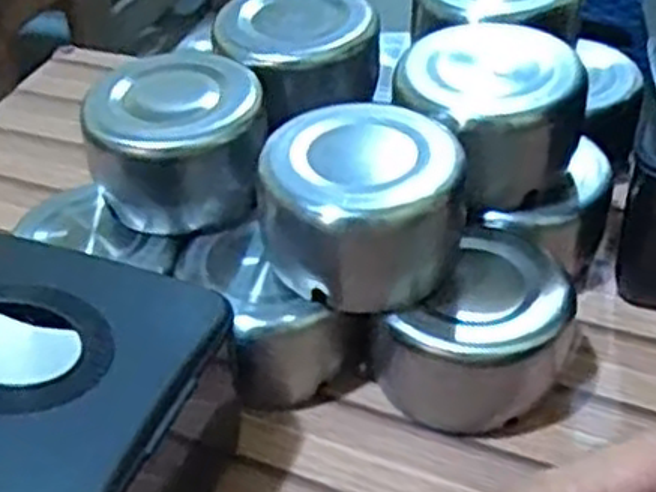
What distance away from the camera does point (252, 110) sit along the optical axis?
0.42 metres

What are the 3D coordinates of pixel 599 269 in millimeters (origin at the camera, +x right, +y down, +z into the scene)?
(129, 11, 477)

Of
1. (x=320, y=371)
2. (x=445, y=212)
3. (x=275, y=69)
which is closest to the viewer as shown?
(x=445, y=212)

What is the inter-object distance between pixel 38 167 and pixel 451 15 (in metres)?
0.31

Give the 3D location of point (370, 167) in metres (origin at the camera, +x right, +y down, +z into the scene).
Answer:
(0.017, -0.032, 0.390)

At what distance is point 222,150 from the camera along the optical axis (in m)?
0.42

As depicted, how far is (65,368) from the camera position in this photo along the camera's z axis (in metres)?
0.32

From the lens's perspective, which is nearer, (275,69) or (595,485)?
(595,485)

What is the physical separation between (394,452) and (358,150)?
127 millimetres

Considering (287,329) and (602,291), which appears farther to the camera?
(602,291)

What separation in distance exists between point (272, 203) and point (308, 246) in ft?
0.07

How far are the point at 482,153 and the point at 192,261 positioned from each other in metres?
0.13

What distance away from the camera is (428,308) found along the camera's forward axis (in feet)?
1.30

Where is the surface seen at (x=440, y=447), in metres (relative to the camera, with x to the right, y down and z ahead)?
(0.046, 0.084, 0.408)

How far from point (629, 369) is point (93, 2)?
59.68 inches

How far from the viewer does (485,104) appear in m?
0.43

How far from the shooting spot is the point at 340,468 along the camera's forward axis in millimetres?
399

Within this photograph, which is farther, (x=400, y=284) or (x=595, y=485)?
(x=400, y=284)

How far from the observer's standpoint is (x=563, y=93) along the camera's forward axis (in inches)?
16.79

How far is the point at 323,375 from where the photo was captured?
42.1 cm

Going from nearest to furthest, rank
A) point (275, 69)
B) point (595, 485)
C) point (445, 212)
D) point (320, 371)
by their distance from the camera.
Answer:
point (595, 485) < point (445, 212) < point (320, 371) < point (275, 69)

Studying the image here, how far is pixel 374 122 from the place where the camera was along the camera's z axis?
0.40 metres

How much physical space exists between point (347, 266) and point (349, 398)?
6.9 centimetres
